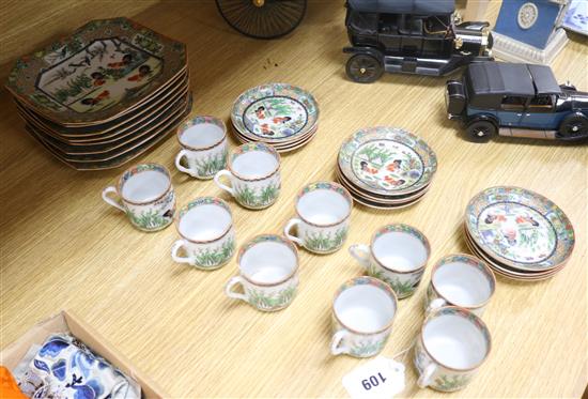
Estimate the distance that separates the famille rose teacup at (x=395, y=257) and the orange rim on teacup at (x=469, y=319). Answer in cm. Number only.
10.8
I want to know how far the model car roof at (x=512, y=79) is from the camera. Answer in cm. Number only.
93.6
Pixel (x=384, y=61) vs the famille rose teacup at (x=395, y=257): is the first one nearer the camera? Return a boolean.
False
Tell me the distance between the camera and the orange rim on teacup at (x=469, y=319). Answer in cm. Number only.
76.2
